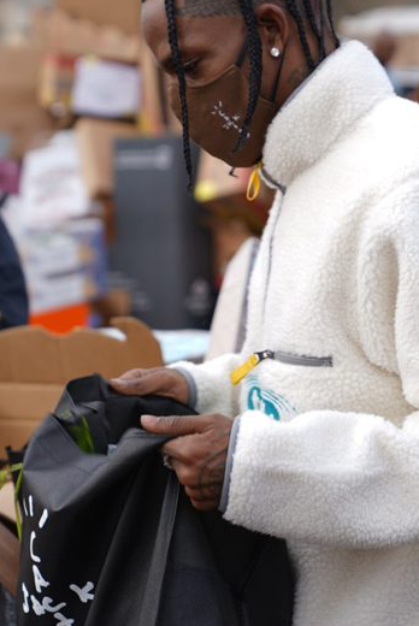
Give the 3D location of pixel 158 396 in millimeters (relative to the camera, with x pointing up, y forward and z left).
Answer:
(-114, 1310, 70)

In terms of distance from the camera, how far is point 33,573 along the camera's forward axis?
119 cm

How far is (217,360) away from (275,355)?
0.95ft

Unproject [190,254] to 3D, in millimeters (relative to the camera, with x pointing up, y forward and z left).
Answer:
(350, 5625, 112)

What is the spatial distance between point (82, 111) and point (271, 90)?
5216mm

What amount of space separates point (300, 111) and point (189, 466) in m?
0.44

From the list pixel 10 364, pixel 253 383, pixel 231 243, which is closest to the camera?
pixel 253 383

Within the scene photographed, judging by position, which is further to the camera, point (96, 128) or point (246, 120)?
point (96, 128)

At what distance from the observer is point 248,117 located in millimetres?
1127

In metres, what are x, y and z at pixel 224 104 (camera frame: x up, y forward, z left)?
(0.26, 1.14, -0.02)

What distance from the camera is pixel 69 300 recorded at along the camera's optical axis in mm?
5128

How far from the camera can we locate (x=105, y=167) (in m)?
5.74

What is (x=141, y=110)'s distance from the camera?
627cm

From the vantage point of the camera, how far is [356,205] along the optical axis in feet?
3.38

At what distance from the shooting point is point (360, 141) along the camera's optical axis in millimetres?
1093

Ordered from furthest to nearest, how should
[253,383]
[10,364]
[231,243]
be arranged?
[231,243]
[10,364]
[253,383]

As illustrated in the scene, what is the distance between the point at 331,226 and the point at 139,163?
15.1ft

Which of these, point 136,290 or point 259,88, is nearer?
point 259,88

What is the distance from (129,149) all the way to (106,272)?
0.75 meters

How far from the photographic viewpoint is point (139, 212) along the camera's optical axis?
560cm

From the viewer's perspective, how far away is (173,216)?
5.52 metres

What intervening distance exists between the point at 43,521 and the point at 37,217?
454 centimetres

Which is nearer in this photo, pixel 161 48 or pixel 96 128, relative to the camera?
pixel 161 48
